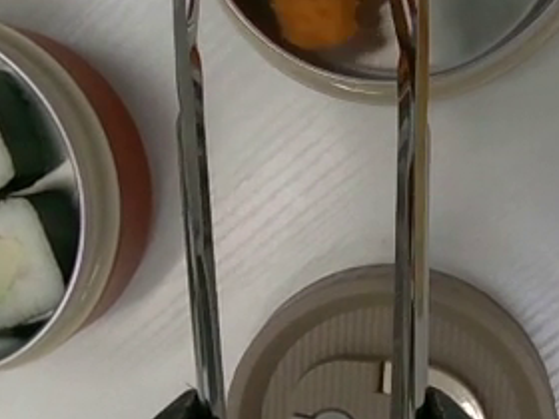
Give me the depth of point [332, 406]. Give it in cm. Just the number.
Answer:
26.4
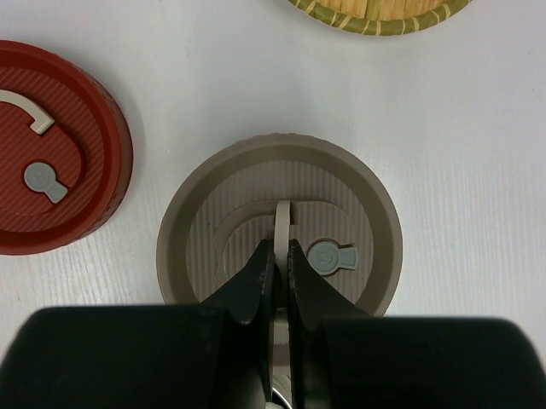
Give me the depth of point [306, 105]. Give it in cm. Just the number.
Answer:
21.0
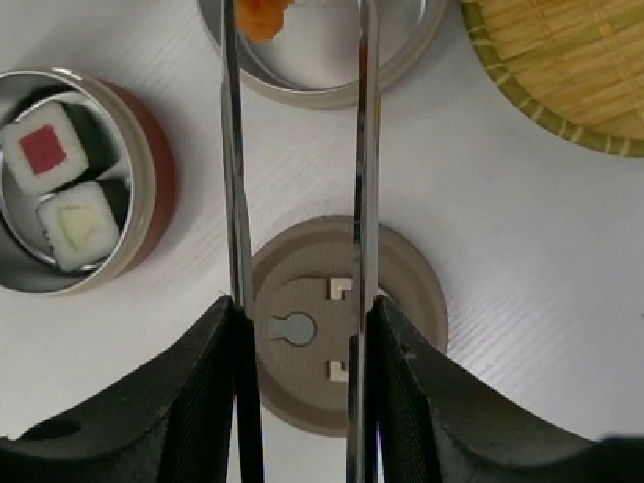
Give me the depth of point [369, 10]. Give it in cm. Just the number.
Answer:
30.9
